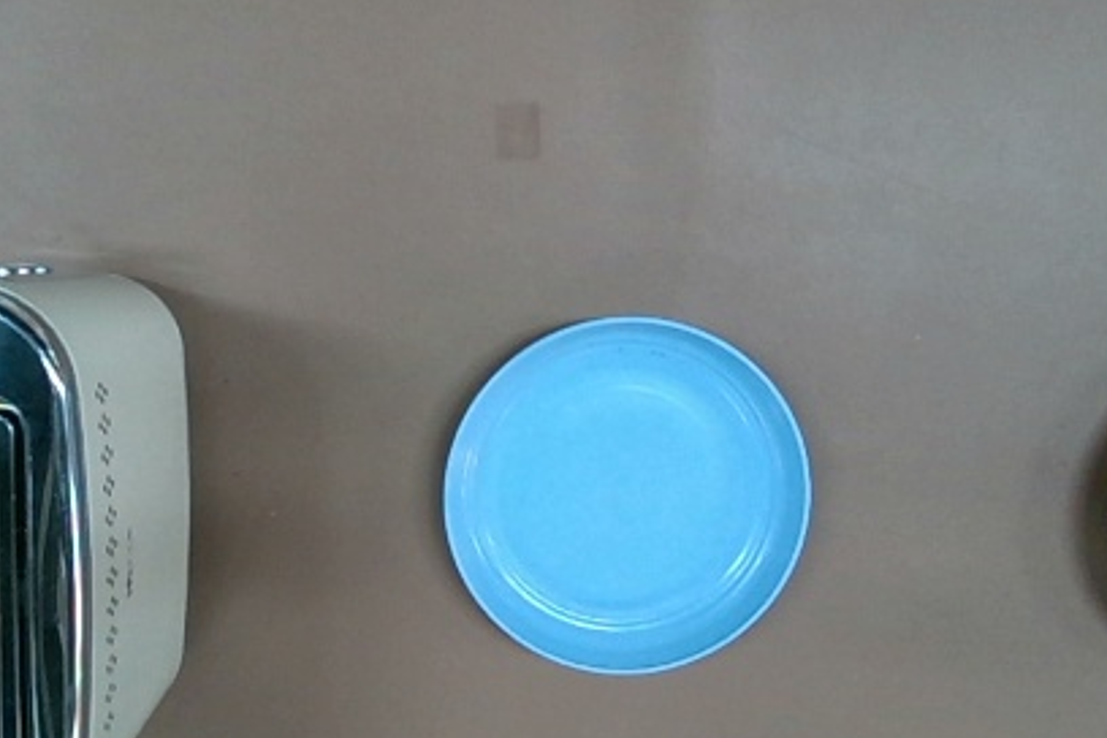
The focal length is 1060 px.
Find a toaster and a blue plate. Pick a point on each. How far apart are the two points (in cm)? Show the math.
Toaster: at (6, 397), depth ~ 40.0 cm
Blue plate: at (628, 484), depth ~ 58.7 cm
Gap in the image plane ~ 27.2 cm
Depth gap = 58.7 - 40.0 = 18.7 cm
Straight-line distance = sqrt(gap in the image plane**2 + depth gap**2) = sqrt(27.2**2 + 18.7**2) = 33.0 cm
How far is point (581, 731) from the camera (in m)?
0.613
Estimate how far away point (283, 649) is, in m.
0.607
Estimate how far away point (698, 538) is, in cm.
59.0
